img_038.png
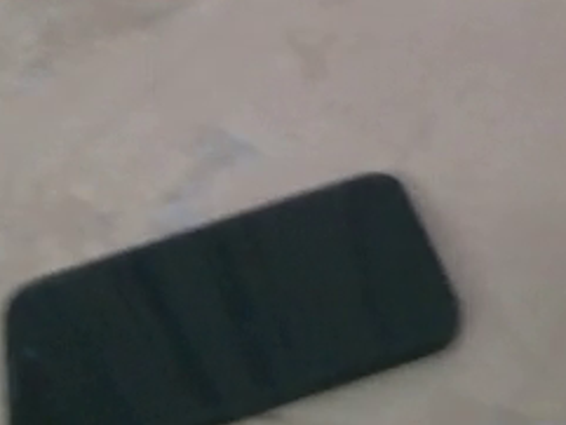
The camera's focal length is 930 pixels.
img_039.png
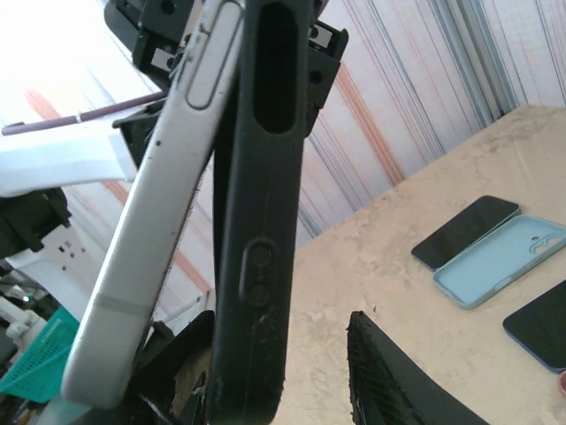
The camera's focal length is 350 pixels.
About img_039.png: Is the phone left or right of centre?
Right
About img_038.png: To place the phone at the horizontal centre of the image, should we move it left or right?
Right
